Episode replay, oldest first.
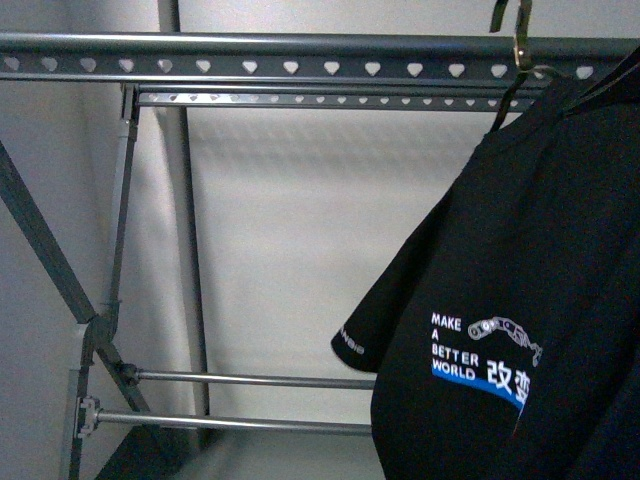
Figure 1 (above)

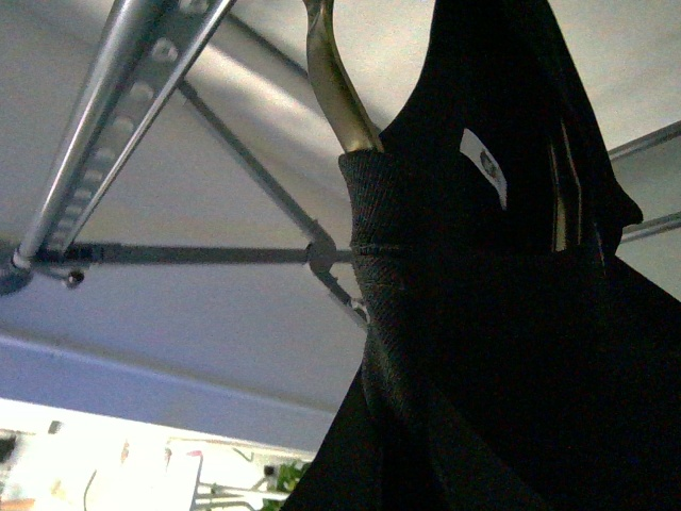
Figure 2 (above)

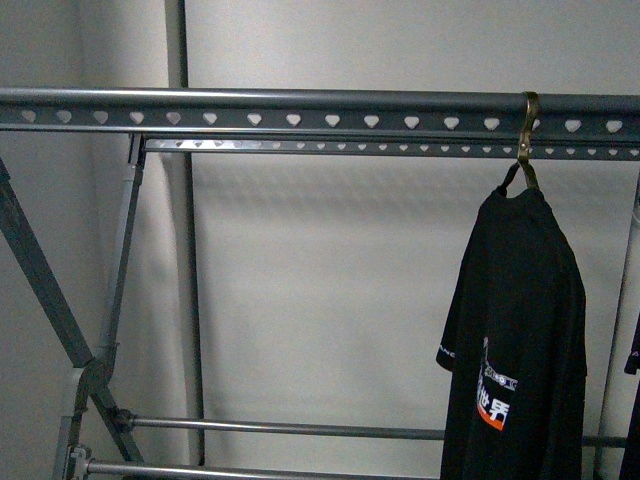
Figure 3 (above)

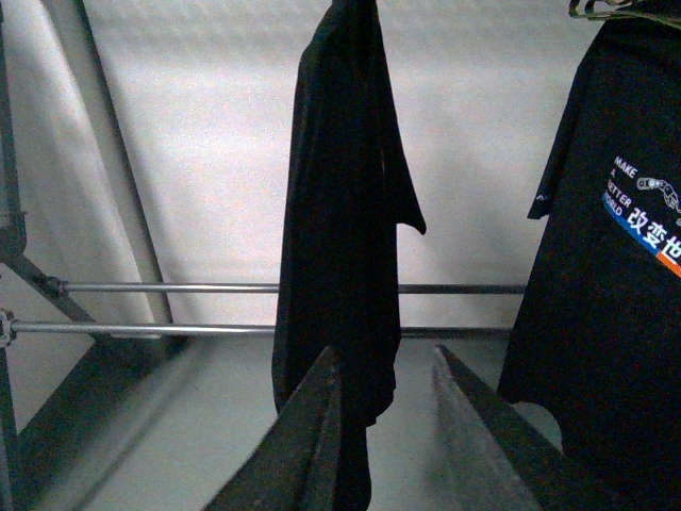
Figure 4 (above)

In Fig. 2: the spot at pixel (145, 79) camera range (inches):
12.7
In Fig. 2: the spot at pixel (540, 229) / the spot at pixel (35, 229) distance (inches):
24.5
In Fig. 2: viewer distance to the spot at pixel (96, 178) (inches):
18.0
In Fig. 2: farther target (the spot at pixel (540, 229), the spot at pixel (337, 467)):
spot at pixel (540, 229)
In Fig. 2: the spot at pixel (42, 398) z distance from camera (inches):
30.5
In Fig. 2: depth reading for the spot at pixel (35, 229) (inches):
22.1
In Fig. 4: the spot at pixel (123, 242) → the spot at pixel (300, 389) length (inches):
56.9
